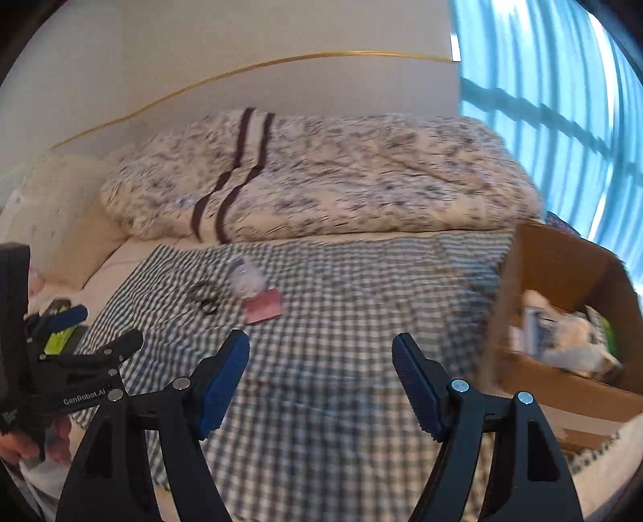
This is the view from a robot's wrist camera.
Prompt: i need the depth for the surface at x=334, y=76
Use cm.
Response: I'd estimate 95.3 cm.

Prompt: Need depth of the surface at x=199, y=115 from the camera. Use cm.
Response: Looks like 110.1 cm.

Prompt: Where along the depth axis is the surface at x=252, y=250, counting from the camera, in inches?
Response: That's 22.8 in.

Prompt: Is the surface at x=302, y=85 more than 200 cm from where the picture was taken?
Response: No

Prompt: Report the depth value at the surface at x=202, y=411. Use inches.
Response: Depth: 2.5 in.

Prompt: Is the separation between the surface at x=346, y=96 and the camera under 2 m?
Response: Yes

